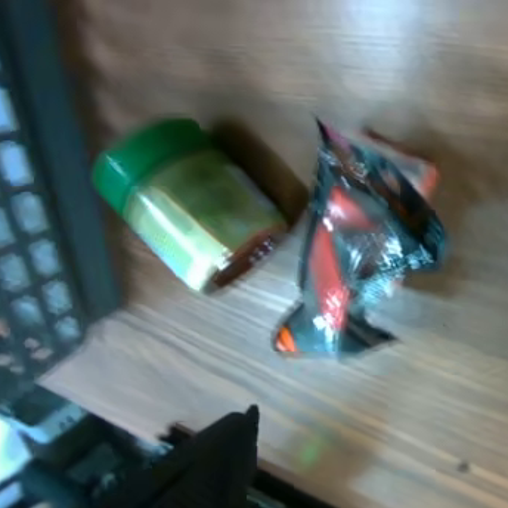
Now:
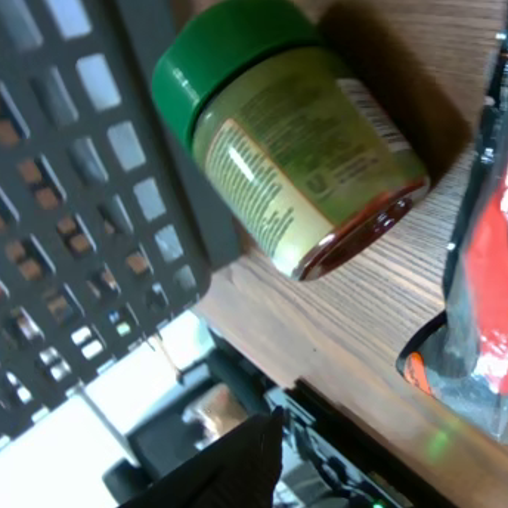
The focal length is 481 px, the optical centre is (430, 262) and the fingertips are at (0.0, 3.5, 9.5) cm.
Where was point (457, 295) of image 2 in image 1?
[307, 284]
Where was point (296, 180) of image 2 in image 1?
[204, 224]
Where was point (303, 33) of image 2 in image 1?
[202, 139]
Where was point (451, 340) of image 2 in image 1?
[306, 313]
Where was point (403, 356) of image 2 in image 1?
[277, 337]
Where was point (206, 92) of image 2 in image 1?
[135, 174]
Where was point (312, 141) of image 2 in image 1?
[213, 200]
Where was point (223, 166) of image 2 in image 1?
[145, 219]
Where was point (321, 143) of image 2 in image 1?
[219, 202]
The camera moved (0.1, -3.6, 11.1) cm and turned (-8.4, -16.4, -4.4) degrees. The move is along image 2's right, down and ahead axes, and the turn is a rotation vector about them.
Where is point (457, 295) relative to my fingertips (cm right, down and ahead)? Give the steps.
In image 1: (307, 284)
Lens distortion: small
Without the rotation = (307, 284) rotated by (8.4, 16.4, 4.4) degrees = (449, 209)
Shift in y = 209 - 295 = -86 px
Pixels from centre = 209 - 262 = -53 px
Depth = (focal length × move down - pixels from centre × move ahead) / shift = (481 × (-3.6) - (-53) × 11.1) / (-86) = (-1731.6 - (-588.3)) / (-86) = -1143.3 / (-86) = 13.3 cm
Right of the camera = (x - centre x) × depth / focal length = (457 - 430) × 13.3 / 481 = 0.7 cm
Down from the camera = (y - centre y) × depth / focal length = (295 - 262) × 13.3 / 481 = 0.9 cm
From the fingertips = (right, down, depth) - fingertips = (0.7, 0.9, 13.3) - (0.0, 3.5, 9.5) = (0.7, -2.6, 3.8) cm
Between the fingers? no
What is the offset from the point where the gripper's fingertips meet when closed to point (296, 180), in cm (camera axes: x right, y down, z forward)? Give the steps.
In image 1: (204, 224)
Lens distortion: small
Without the rotation = (204, 224) rotated by (8.4, 16.4, 4.4) degrees = (358, 146)
Shift in x = 358 - 296 = 62 px
Pixels from centre = 358 - 430 = -72 px
Depth = (focal length × move right - pixels from centre × move ahead) / shift = (481 × 0.1 - (-72) × 11.1) / 62 = (48.1 - (-799.2)) / 62 = 847.3 / 62 = 13.7 cm
Right of the camera = (x - centre x) × depth / focal length = (296 - 430) × 13.7 / 481 = -3.8 cm
Down from the camera = (y - centre y) × depth / focal length = (180 - 262) × 13.7 / 481 = -2.3 cm
From the fingertips = (right, down, depth) - fingertips = (-3.8, -2.3, 13.7) - (0.0, 3.5, 9.5) = (-3.8, -5.8, 4.2) cm
Between the fingers? no
